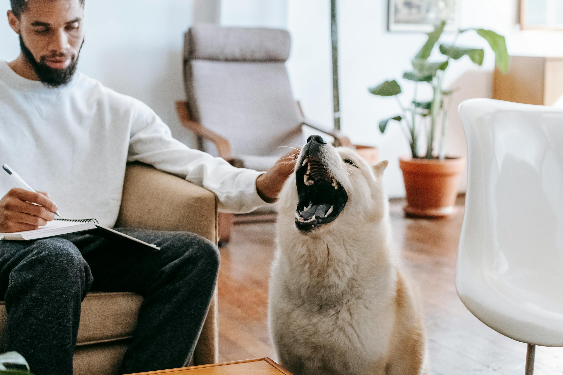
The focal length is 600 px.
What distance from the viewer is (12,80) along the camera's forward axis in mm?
1610

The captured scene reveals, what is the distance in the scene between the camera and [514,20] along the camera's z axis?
4693 millimetres

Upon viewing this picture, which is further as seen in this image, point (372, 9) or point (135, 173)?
point (372, 9)

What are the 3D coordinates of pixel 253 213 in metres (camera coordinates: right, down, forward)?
(-0.17, 0.15, 3.58)

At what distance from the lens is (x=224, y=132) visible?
3552 mm

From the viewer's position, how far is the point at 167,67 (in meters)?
3.77

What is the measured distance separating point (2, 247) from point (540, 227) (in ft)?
4.03

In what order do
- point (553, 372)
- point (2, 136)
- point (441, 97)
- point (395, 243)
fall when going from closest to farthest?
point (2, 136) → point (553, 372) → point (395, 243) → point (441, 97)

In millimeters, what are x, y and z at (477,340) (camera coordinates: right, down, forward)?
(682, 533, 2108)

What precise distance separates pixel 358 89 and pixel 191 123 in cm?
141

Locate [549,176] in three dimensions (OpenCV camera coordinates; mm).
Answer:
(628, -25, 1416)

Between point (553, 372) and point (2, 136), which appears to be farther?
point (553, 372)

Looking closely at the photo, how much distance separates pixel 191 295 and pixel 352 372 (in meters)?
0.41

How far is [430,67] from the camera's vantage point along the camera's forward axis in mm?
3729

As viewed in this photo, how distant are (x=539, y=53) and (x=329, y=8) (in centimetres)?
180

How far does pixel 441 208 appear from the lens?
13.2 feet

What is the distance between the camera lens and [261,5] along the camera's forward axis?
3.93 meters

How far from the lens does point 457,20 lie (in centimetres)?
447

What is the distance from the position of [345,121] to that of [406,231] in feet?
3.44

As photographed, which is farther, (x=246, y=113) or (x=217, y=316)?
(x=246, y=113)

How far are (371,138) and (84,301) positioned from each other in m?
3.33

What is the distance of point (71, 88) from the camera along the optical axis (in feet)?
5.55

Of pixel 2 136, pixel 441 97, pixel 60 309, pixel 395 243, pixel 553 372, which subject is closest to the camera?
pixel 60 309
